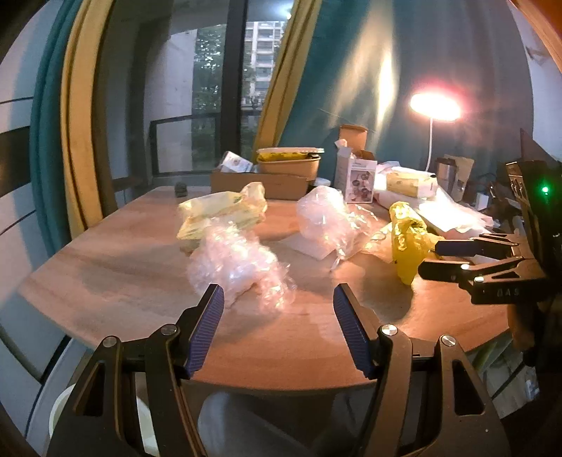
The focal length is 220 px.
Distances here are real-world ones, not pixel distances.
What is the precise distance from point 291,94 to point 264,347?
0.609 meters

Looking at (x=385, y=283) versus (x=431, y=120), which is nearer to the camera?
(x=385, y=283)

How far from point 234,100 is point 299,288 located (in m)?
0.625

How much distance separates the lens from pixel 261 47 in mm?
535

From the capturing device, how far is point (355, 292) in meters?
0.243

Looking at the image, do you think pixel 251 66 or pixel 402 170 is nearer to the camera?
pixel 402 170

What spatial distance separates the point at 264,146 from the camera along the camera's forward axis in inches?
23.90

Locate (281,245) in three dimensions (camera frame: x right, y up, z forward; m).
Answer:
(0.004, -0.026, 0.341)

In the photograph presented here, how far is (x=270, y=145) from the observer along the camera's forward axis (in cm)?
61.0

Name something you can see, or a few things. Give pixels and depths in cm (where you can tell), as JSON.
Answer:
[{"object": "crumpled clear plastic wrap", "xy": [235, 264]}, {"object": "crumpled yellow plastic bag", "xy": [407, 239], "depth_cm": 23.7}, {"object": "round wooden table", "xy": [123, 274], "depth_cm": 23.9}, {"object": "paper bowl", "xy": [288, 163], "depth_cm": 52.2}, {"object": "small white carton", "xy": [358, 179], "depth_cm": 54.6}, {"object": "lit lamp", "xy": [436, 105], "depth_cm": 45.8}]

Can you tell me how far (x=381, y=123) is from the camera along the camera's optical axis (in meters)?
0.569

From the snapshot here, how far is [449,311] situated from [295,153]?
1.545ft

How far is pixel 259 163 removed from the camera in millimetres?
534

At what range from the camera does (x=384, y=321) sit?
199 millimetres

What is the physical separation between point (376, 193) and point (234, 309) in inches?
20.24

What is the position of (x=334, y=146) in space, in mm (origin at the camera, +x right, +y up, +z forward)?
(164, 242, 593)

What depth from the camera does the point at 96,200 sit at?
0.513 m
